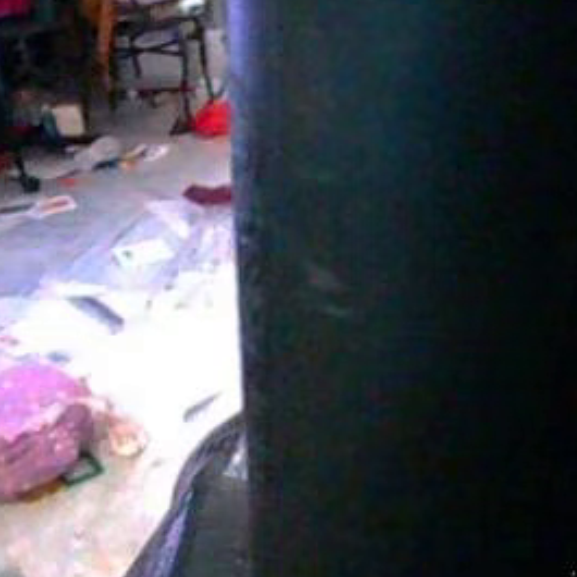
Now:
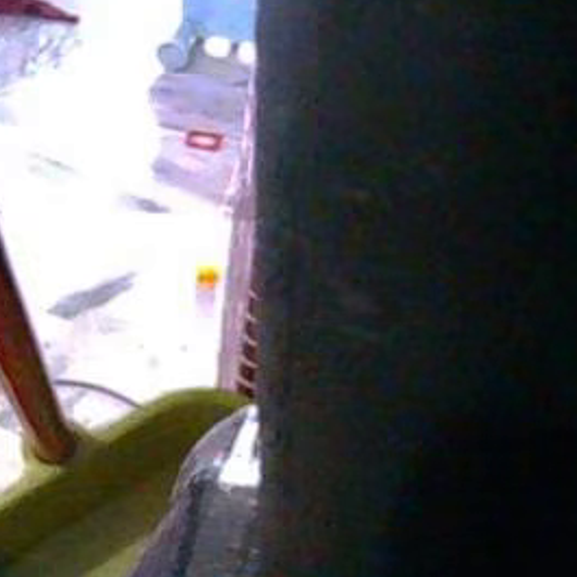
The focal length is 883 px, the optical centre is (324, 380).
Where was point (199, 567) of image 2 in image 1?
on the gripper
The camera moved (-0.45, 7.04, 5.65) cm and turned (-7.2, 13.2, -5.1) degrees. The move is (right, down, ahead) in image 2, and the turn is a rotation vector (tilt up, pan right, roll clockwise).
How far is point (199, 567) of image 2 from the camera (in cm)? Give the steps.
Same point in image 1: it moves with the camera, so can't triangulate
Depth ≈ 6.2 cm
